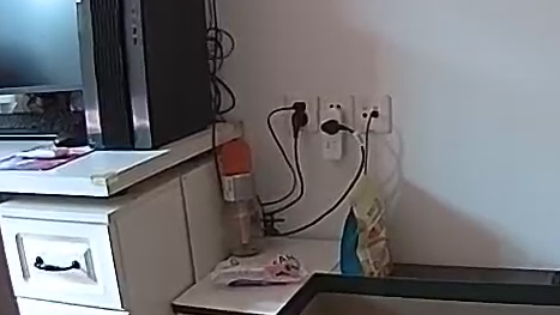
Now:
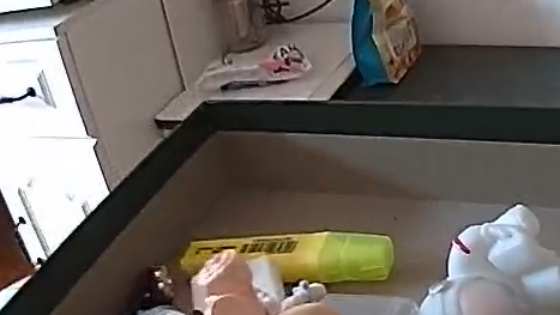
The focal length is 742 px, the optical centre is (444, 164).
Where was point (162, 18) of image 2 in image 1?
[183, 220]
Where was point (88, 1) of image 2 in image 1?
[133, 198]
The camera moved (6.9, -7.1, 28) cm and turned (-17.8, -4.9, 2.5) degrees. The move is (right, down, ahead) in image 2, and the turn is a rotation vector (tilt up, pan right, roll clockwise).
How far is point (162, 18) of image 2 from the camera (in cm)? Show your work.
Same point in image 1: (183, 220)
Lens distortion: too large to triangulate
Depth ≈ 119.4 cm
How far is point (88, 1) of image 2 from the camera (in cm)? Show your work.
Same point in image 1: (133, 198)
Lens distortion: too large to triangulate
Depth ≈ 101.9 cm
